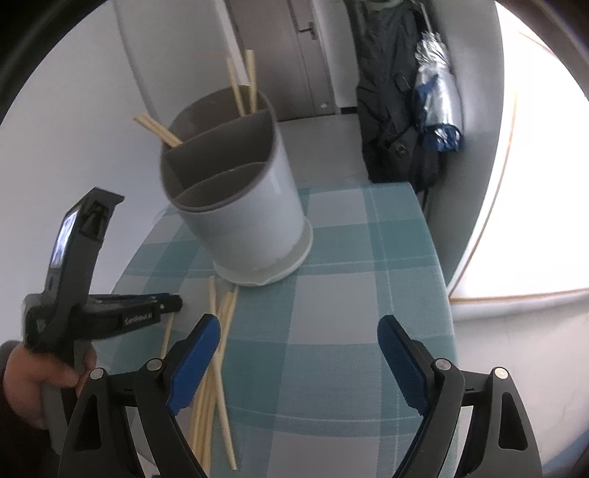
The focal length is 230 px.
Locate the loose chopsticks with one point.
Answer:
(217, 360)

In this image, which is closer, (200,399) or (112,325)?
(112,325)

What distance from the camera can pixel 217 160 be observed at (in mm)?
188

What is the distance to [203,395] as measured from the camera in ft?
0.505

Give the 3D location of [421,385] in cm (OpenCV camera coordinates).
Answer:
(4.2, 4.5, 6.0)

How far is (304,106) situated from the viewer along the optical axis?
2076 millimetres

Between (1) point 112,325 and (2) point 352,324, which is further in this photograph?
(2) point 352,324

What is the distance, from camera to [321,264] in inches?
9.00

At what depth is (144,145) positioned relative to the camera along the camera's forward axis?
930 millimetres

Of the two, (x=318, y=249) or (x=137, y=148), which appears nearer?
(x=318, y=249)

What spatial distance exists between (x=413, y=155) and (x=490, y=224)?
194mm

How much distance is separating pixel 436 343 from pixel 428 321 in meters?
0.021

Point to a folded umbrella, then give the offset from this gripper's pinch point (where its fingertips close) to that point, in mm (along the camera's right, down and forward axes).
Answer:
[437,99], offset (211, -278, 111)

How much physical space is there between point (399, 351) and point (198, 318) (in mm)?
199

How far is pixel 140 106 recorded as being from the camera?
0.828m

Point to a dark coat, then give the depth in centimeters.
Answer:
(390, 92), 30.6 centimeters

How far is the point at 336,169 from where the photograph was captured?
1.218 m

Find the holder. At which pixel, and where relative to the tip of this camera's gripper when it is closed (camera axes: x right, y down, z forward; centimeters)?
(250, 217), offset (-3.9, -6.5, 3.7)

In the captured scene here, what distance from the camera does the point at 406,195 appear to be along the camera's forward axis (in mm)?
276

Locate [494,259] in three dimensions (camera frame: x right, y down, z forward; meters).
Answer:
(0.378, 0.010, 0.321)

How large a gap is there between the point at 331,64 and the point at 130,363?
253.8 centimetres
